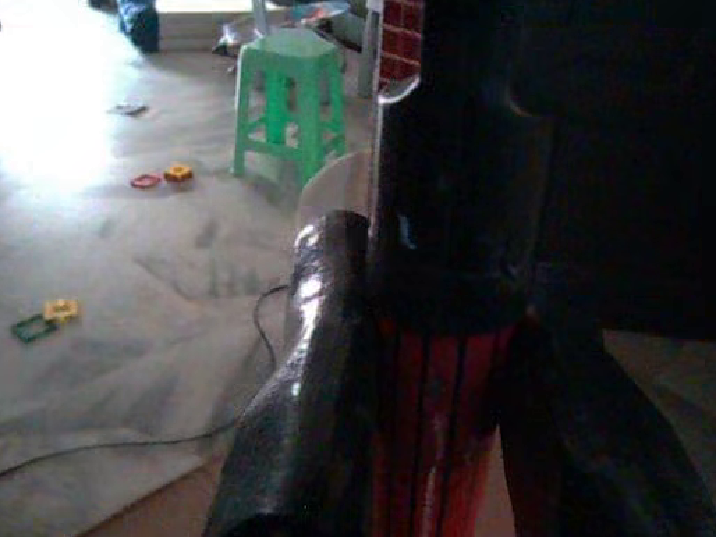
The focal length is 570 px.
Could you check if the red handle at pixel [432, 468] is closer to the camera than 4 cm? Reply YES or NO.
NO.
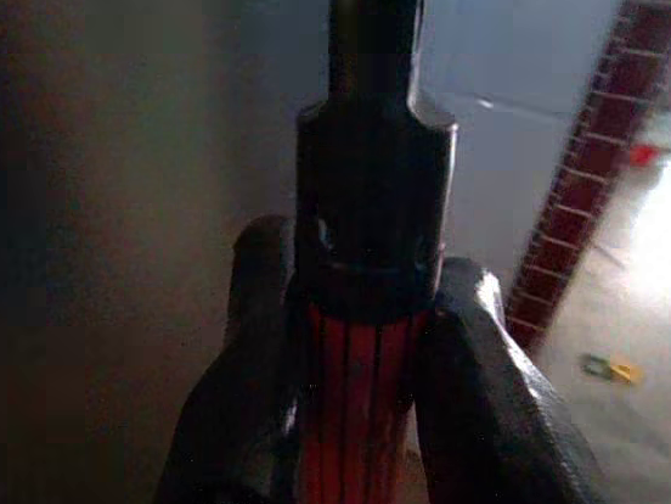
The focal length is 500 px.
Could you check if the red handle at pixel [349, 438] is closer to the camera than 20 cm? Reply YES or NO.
YES.
